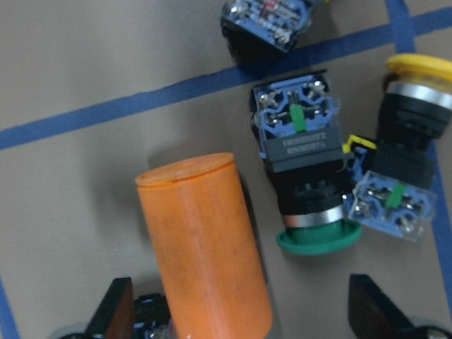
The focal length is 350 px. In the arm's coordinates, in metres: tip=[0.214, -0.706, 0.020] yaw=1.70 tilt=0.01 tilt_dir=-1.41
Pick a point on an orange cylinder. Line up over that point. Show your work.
Orange cylinder: at (191, 197)
Where the gripper would land: (237, 283)
Gap right in the image ≈ -0.019 m
Gap up in the image ≈ 0.045 m
Image right, in the arm's axes = (cos(yaw), sin(yaw)) = (cos(1.70), sin(1.70)) = (-0.129, 0.992)
Image up, in the arm's axes = (-sin(yaw), cos(yaw)) = (-0.992, -0.129)
Move = gap right * image right + gap up * image up = -0.019 * (-0.129, 0.992) + 0.045 * (-0.992, -0.129) = (-0.042, -0.025) m
Target = tip + move = (0.214, -0.706) + (-0.042, -0.025) = (0.172, -0.731) m
Length of the move = sqrt((-0.042)^2 + (-0.025)^2) = 0.049 m
Already lined up (within 0.02 m)? 0.049 >= 0.02, so no
